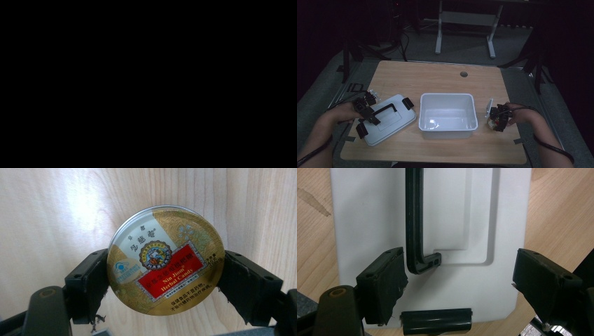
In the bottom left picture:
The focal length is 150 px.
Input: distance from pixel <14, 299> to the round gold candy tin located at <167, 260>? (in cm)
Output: 16.7
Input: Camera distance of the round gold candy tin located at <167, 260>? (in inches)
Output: 3.3
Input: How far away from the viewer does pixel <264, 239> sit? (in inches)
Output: 6.1
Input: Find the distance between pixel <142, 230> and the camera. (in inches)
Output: 3.1
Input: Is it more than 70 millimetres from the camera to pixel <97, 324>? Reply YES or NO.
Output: YES
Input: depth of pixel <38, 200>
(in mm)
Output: 124
